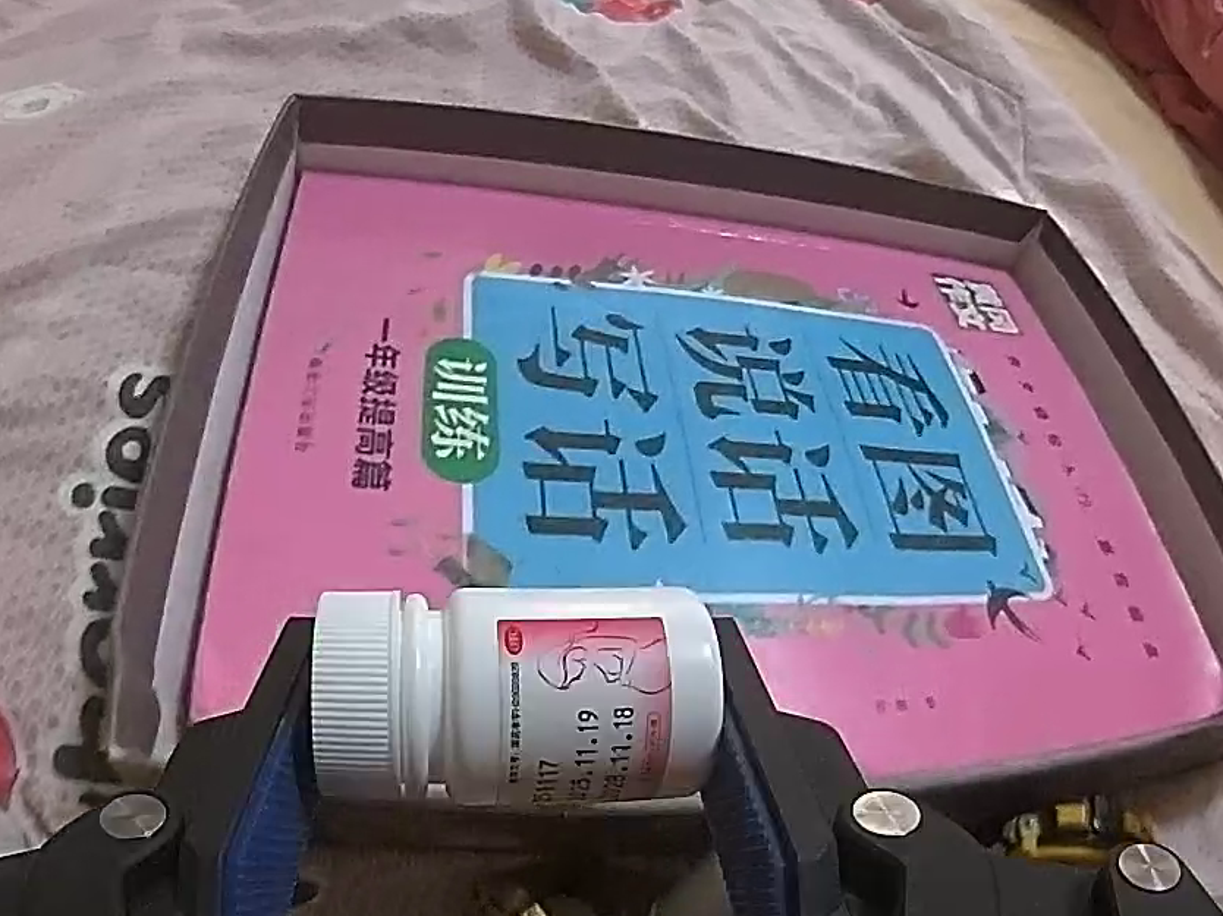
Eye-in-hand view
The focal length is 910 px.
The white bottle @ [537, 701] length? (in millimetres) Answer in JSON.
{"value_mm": 46}
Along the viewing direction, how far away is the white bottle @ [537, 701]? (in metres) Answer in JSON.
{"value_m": 0.096}
